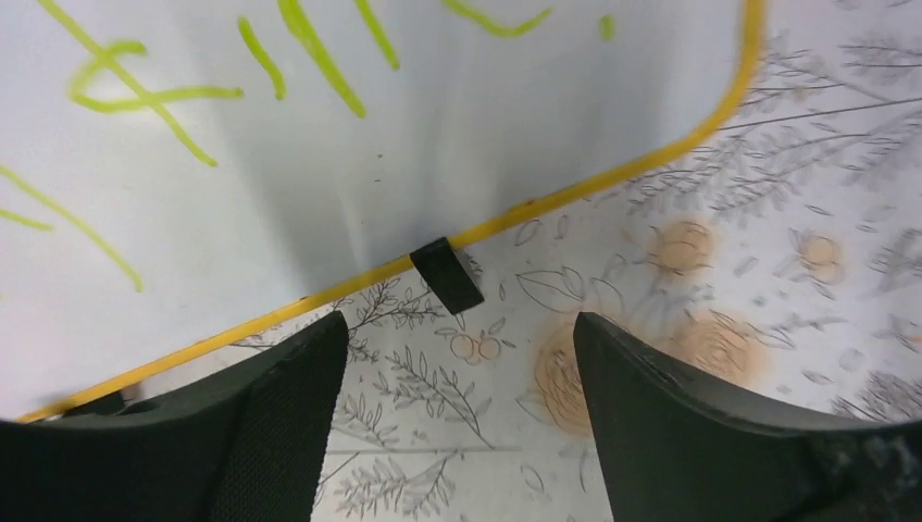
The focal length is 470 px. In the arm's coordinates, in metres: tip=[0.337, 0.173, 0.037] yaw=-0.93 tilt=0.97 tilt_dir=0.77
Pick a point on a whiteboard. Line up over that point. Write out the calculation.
Whiteboard: pixel (206, 198)
Going straight down, the gripper lands at: (479, 321)
Gap right in the image ≈ -0.061 m
Gap up in the image ≈ 0.035 m
Image right, in the arm's axes = (cos(yaw), sin(yaw)) = (cos(-0.93), sin(-0.93)) = (0.598, -0.802)
Image up, in the arm's axes = (-sin(yaw), cos(yaw)) = (0.802, 0.598)
Move = gap right · image right + gap up · image up = -0.061 · (0.598, -0.802) + 0.035 · (0.802, 0.598) = (-0.008, 0.070) m
Target = tip + move = (0.337, 0.173) + (-0.008, 0.070) = (0.329, 0.243) m
Distance to move = √((-0.008)² + 0.070²) = 0.070 m
Already lined up (within 0.02 m)? 0.070 ≥ 0.02, so no
